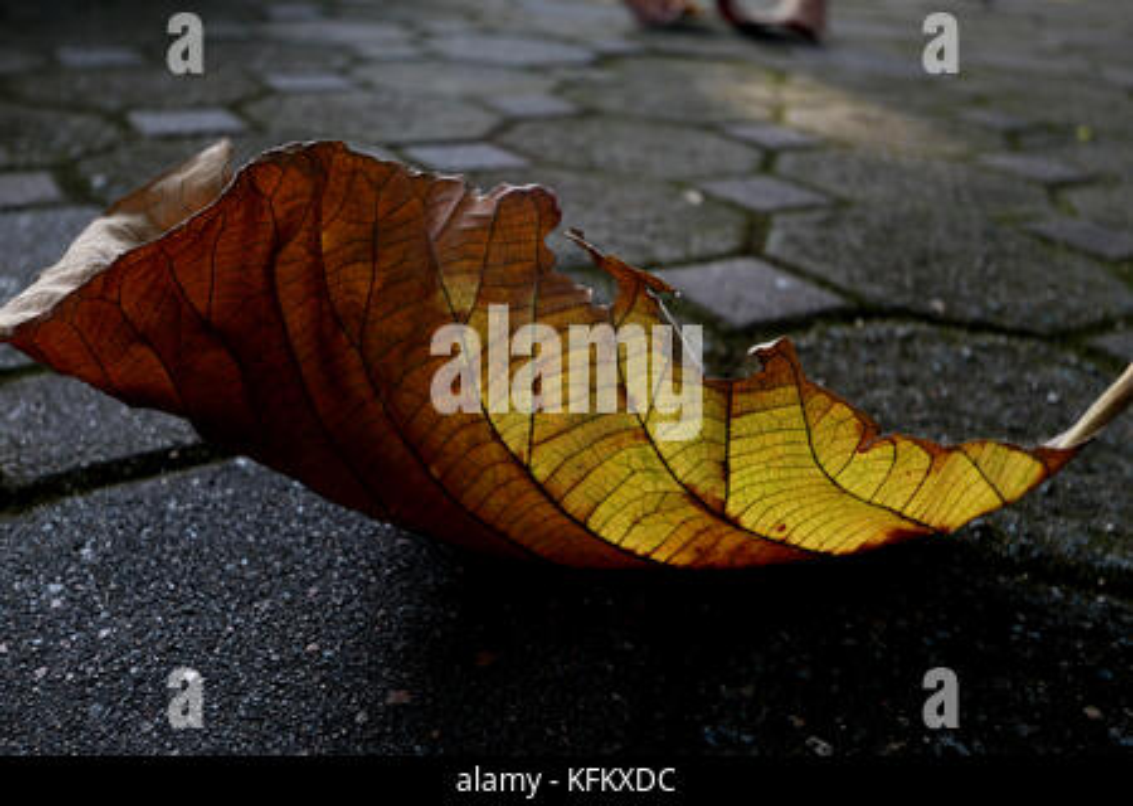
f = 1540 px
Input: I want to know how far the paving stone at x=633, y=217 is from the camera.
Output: Somewhere near 1061 mm.
